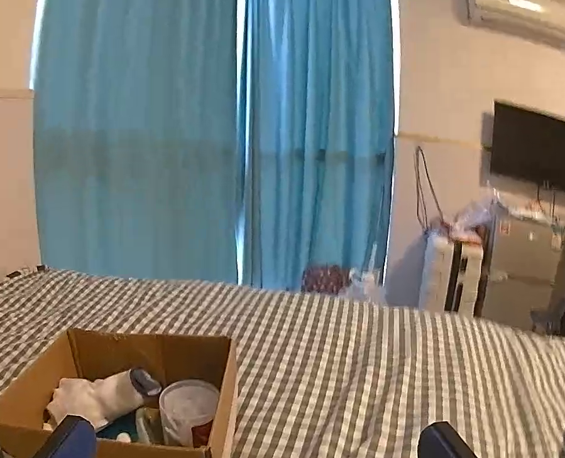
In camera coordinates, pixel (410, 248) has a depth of 2130 millimeters.
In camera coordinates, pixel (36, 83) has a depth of 857 millimeters.
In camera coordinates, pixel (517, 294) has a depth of 1629 millimeters.
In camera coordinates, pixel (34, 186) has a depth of 906 millimeters.
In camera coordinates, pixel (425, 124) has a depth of 2031 millimeters.
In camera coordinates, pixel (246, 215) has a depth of 2386 millimeters.
